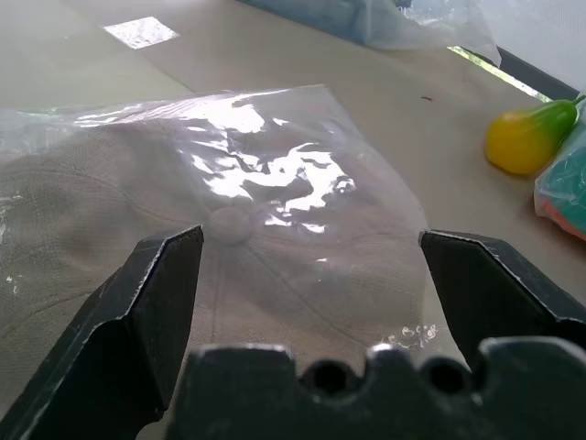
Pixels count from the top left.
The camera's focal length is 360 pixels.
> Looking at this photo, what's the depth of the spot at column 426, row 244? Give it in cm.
10.1
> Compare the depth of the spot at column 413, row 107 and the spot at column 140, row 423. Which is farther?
spot at column 413, row 107
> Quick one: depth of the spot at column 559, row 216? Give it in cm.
25.9
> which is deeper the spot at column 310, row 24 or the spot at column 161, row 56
spot at column 310, row 24
